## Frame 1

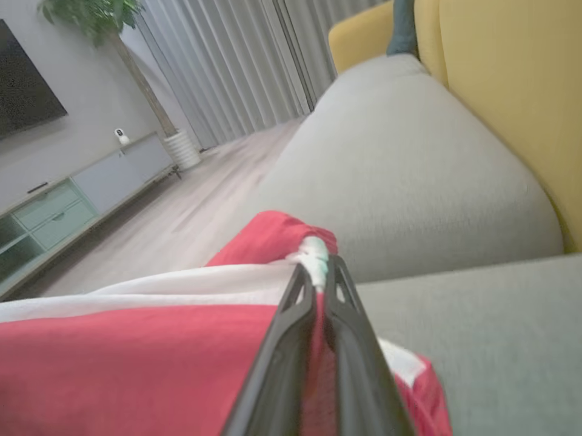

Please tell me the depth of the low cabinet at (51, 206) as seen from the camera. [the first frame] Approximately 2.00 meters
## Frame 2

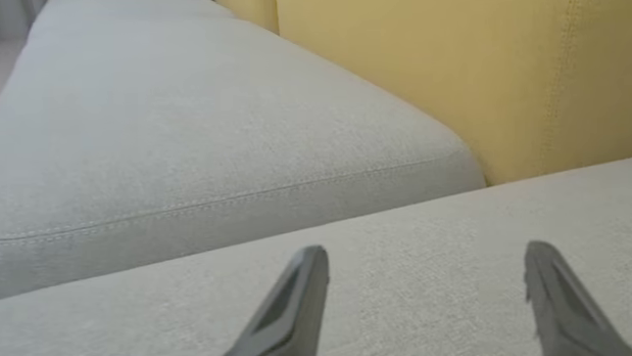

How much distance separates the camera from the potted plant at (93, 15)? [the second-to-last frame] Approximately 2.84 meters
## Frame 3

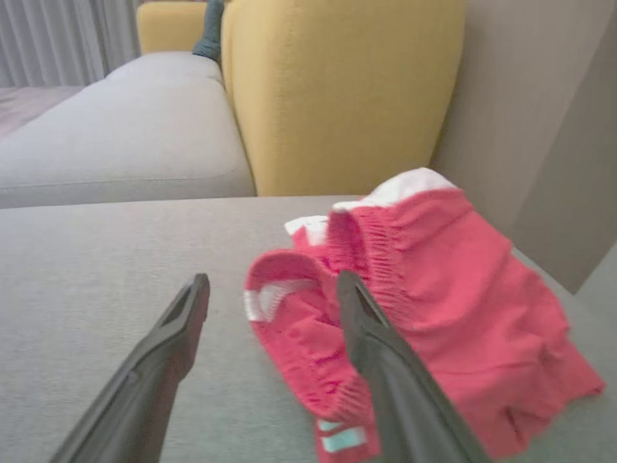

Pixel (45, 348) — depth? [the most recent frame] Approximately 0.19 meters
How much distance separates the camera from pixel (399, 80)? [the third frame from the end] Approximately 1.17 meters
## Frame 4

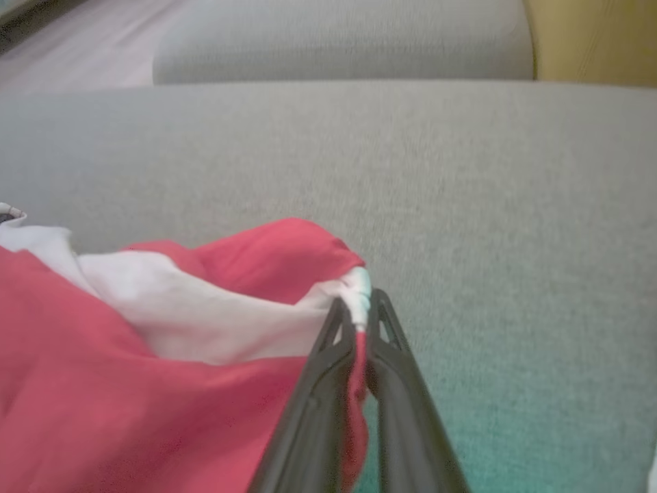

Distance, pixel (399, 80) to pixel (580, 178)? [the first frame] Approximately 0.98 meters
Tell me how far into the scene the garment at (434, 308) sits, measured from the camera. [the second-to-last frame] Approximately 0.17 meters
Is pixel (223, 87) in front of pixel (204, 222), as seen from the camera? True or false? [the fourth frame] False
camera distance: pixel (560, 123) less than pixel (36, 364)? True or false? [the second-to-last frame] False
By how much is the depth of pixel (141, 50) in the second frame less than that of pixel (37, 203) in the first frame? 0.97 meters
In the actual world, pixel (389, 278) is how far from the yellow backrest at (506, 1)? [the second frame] Approximately 0.44 meters
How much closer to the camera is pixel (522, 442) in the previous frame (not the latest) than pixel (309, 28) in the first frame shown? 3.02 meters
